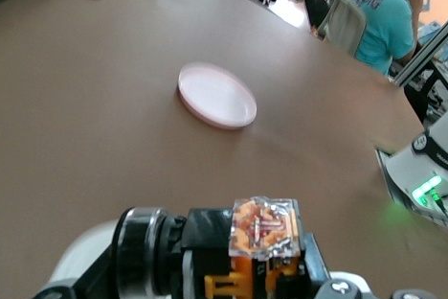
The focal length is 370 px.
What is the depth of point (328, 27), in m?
2.21
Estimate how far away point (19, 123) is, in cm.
54.7
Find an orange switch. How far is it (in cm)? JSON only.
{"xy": [261, 257], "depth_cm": 11.7}
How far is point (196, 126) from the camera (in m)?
0.74
